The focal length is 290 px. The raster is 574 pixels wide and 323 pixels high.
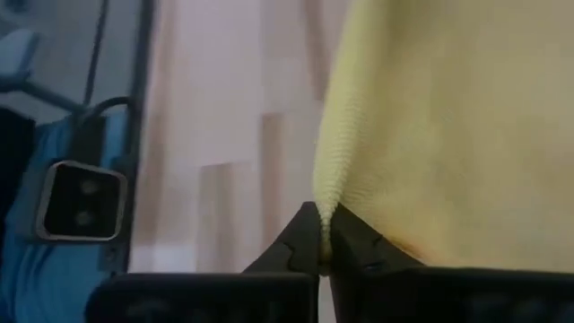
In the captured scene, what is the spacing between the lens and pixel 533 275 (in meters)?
0.036

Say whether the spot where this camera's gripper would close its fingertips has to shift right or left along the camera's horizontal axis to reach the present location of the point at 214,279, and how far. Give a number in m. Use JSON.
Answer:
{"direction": "left", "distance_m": 0.019}

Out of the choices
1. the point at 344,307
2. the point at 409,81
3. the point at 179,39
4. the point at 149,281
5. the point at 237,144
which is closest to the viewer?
the point at 149,281

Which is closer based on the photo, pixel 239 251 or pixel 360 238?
pixel 360 238

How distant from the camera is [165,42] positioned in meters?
0.235

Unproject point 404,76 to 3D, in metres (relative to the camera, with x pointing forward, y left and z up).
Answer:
(0.152, -0.062, 0.045)

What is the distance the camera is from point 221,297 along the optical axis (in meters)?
0.035

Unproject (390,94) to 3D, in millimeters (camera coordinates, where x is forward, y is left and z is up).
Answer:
(147, -52, 35)

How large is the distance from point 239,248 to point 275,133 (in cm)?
6.9

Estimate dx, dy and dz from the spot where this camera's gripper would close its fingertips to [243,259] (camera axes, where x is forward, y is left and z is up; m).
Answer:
(0.051, 0.035, -0.035)

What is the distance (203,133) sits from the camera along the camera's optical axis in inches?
7.71

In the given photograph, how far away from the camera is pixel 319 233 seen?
0.083 meters

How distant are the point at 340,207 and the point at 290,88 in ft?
0.329

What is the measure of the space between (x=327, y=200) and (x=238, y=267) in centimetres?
8.6

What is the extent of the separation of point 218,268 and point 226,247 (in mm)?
13

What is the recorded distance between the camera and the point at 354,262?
0.064 metres

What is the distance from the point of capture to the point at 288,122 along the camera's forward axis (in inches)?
6.73

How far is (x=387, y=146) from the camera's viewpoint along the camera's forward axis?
0.140 meters

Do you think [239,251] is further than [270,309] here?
Yes

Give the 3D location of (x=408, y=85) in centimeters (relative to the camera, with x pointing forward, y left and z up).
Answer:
(15.1, -6.3, 4.0)

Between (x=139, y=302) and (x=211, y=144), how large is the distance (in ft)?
0.530

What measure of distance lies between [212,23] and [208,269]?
6.89 inches

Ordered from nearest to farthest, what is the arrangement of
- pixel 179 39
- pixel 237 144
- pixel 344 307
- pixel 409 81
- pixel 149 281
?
1. pixel 149 281
2. pixel 344 307
3. pixel 409 81
4. pixel 237 144
5. pixel 179 39

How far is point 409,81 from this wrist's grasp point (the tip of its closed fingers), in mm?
92

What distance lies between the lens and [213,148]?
18.9cm

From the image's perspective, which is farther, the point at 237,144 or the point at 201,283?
the point at 237,144

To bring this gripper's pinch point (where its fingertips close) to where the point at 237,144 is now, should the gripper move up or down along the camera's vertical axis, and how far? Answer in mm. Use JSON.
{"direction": "up", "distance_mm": 30}
